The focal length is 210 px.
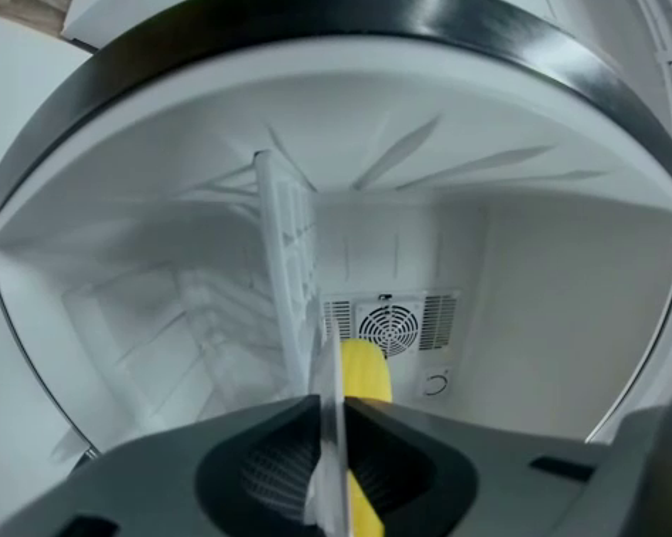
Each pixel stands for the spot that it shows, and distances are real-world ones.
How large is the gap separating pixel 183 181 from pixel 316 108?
72 millimetres

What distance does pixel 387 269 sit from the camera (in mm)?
257

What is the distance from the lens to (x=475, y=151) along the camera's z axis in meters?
0.066

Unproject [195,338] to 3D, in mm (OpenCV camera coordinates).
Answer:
(-182, 87, 238)

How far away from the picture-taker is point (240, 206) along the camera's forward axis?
235mm

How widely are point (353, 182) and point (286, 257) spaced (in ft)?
0.279

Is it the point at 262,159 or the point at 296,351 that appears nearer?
the point at 262,159

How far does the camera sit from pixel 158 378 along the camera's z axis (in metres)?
0.164

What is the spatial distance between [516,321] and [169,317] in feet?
1.280

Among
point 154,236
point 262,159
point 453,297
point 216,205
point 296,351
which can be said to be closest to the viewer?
point 262,159

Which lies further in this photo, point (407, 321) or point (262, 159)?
point (407, 321)

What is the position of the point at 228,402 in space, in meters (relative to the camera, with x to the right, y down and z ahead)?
(-0.176, 0.212, 0.283)

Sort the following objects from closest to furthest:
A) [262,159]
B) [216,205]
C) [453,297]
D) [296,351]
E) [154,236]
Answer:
[262,159], [296,351], [154,236], [216,205], [453,297]

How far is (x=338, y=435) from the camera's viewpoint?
89 mm

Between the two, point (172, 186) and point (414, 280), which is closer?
point (172, 186)

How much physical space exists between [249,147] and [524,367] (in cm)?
29.9

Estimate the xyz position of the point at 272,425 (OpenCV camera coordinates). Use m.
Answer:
(-0.023, 0.056, 0.063)

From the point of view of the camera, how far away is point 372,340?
28.0 centimetres

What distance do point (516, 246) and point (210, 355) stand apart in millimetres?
410

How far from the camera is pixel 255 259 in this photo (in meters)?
0.253

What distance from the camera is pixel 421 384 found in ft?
1.010

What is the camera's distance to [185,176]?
7.6 cm

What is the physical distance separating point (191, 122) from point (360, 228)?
215mm
